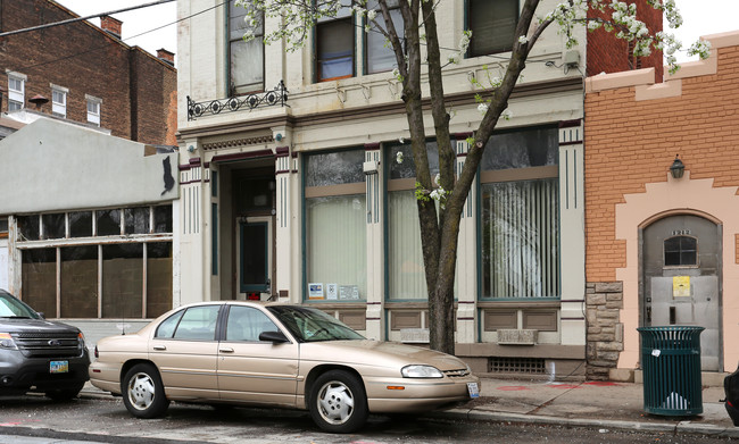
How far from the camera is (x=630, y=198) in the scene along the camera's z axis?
1261 cm

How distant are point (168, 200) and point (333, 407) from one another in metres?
9.24

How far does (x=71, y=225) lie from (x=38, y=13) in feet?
42.6

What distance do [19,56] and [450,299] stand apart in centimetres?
2180

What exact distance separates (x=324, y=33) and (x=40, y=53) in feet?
53.3

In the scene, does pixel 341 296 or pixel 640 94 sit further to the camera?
pixel 341 296

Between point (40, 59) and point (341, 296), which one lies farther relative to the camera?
point (40, 59)

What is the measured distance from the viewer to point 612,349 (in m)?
12.6

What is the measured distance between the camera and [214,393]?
9.62 m

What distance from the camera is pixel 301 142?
51.0 feet

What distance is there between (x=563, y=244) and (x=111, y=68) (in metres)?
23.5

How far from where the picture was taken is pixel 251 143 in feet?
52.6

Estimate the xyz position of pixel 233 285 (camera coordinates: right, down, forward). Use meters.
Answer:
(-2.83, 1.33, 17.14)

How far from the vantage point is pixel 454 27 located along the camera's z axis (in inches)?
555

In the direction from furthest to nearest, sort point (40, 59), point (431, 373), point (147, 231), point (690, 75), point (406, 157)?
point (40, 59) → point (147, 231) → point (406, 157) → point (690, 75) → point (431, 373)

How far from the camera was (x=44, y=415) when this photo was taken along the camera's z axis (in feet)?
35.3

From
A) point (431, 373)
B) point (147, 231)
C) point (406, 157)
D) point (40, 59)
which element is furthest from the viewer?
point (40, 59)

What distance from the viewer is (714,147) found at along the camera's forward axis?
12.1m

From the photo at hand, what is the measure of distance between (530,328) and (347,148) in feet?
15.5

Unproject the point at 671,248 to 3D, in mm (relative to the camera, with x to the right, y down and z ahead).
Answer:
(4527, 392, 12352)

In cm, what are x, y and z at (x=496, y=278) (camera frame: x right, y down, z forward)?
(212, 95, 1380)

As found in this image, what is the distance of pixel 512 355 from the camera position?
13.3 m

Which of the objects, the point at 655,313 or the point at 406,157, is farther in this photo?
the point at 406,157
